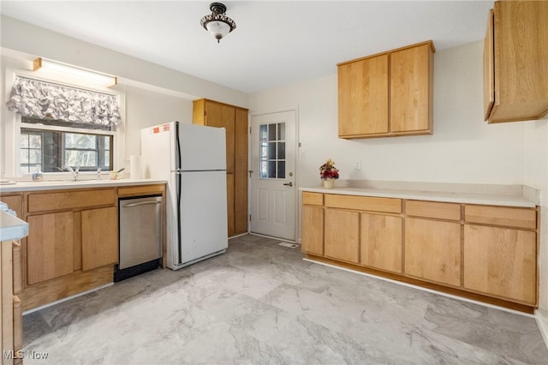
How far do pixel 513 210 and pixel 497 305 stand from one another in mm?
821

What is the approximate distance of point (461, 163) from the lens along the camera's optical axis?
285cm

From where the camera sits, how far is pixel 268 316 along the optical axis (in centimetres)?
212

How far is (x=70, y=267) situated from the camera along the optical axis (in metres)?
2.39

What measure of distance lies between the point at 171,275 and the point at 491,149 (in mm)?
3555

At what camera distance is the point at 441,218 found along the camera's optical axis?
8.10 ft

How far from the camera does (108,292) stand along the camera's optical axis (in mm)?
2539

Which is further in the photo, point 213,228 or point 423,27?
point 213,228

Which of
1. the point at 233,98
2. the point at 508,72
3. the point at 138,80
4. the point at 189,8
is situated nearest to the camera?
the point at 508,72

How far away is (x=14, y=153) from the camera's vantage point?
2.54 metres

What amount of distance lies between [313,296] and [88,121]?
3.01 m

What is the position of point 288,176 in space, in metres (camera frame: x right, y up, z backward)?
(0.24, 0.09, -4.29)

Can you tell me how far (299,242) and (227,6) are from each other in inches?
124

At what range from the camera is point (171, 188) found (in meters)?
3.11

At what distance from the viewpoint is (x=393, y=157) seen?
3.30 metres

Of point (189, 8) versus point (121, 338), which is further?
point (189, 8)

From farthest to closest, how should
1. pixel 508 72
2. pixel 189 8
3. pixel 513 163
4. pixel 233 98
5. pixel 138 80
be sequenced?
pixel 233 98, pixel 138 80, pixel 513 163, pixel 189 8, pixel 508 72

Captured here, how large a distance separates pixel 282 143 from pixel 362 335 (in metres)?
3.03

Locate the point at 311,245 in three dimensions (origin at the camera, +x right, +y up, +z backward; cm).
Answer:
(46, -78, -337)

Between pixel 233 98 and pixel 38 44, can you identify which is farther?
pixel 233 98

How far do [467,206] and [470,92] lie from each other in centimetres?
128

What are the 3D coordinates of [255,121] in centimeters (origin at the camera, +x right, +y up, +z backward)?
(-32, 106, -469)

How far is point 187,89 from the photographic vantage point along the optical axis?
3748 millimetres
